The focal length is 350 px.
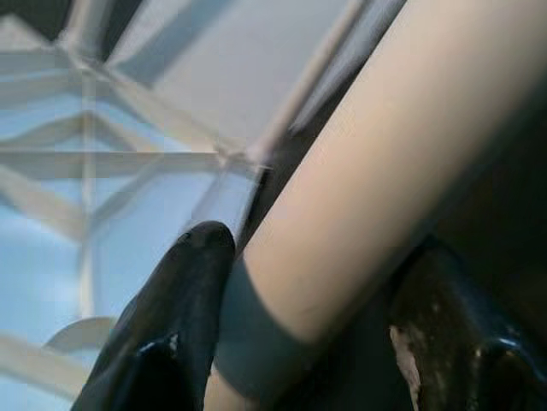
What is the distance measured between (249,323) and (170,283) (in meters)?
0.021

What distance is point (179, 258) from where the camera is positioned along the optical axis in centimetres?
7.3

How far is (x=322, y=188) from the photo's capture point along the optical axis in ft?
0.233

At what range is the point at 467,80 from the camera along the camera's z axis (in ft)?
0.199

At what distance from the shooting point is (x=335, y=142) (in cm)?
7.1

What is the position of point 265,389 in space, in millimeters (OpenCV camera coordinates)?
(-2, 44, 82)

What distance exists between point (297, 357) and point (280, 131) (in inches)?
18.66

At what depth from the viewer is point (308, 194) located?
73 millimetres

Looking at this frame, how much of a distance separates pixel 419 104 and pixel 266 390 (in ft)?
0.233

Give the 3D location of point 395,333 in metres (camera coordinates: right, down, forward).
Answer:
(0.027, 0.029, 0.077)

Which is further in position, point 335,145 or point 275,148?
point 275,148

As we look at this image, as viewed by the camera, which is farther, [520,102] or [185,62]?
[185,62]

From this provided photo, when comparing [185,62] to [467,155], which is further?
[185,62]

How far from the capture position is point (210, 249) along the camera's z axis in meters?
0.077

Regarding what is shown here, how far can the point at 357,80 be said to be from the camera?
0.242 ft

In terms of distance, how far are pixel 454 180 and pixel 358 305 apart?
33mm

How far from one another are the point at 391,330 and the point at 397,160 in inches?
1.58

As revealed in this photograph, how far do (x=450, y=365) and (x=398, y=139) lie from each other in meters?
0.041

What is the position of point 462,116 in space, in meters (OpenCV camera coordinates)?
(0.034, -0.015, 0.062)

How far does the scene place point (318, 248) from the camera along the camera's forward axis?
71mm

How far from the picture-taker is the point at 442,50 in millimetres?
61
